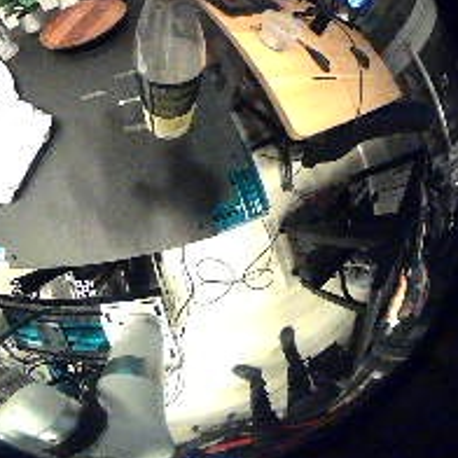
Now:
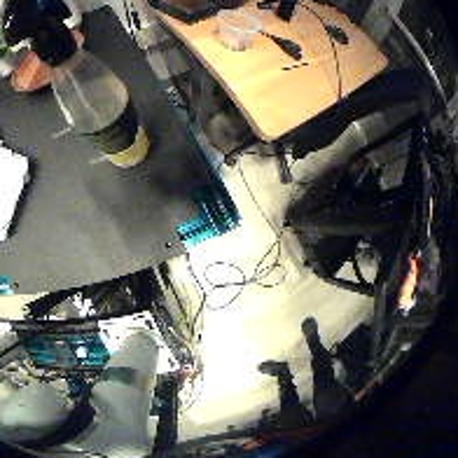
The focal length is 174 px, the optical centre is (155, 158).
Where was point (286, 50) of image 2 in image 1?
[317, 61]
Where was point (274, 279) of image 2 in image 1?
[262, 283]
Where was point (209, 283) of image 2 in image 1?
[199, 278]
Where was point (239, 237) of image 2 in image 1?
[234, 236]
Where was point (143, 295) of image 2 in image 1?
[137, 281]
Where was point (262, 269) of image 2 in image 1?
[252, 272]
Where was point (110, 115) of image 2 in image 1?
[193, 70]
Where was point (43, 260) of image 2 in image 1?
[53, 231]
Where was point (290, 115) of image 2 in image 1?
[317, 120]
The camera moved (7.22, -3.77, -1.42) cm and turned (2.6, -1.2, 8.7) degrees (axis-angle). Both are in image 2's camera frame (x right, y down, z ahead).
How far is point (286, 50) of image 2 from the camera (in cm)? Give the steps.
Match in image 1: (317, 61)
Lens distortion: too large to triangulate
Depth by eye ~ 38.2 cm
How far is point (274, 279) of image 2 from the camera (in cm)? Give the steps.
Match in image 1: (262, 283)
Lens distortion: too large to triangulate
Depth by eye ~ 89.3 cm
